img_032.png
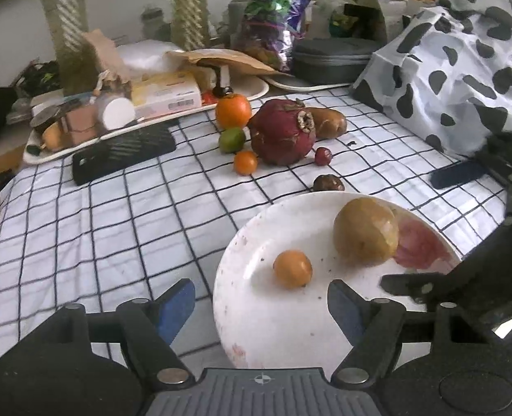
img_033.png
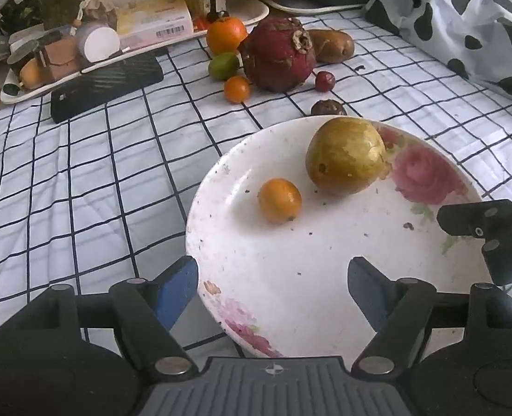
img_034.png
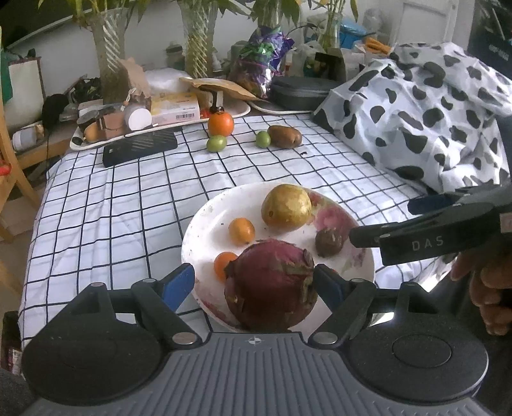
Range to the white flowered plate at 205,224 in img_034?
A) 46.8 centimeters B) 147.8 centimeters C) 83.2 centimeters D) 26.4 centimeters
D

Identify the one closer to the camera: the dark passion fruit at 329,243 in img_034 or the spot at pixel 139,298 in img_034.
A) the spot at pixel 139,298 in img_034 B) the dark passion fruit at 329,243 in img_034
A

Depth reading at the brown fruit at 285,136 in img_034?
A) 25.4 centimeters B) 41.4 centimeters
B

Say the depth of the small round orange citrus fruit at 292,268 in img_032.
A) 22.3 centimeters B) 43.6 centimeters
A

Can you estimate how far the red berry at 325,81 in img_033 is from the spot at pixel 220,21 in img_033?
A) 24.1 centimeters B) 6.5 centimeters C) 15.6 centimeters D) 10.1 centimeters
C

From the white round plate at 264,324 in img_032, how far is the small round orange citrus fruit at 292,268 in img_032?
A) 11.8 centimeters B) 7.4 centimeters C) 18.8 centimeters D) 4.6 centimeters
D

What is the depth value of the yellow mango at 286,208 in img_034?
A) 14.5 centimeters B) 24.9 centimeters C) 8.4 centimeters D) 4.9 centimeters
B

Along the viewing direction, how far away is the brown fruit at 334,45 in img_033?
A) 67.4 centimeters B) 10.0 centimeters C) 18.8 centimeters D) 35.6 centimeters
D

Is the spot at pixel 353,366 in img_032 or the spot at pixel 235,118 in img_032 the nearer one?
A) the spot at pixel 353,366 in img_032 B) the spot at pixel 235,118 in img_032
A

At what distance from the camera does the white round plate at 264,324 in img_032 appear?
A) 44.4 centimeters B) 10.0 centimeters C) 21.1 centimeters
C

